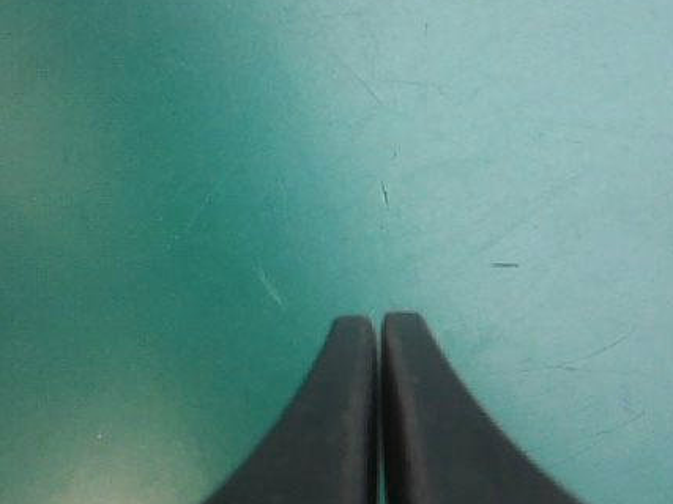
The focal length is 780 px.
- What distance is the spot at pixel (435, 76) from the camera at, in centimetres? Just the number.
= 29.6
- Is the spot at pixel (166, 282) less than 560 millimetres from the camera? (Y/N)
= Y
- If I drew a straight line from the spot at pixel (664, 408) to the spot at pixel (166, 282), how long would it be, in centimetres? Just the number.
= 18.0
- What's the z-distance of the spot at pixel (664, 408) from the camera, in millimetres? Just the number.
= 264
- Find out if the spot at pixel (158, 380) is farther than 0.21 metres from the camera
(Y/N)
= Y
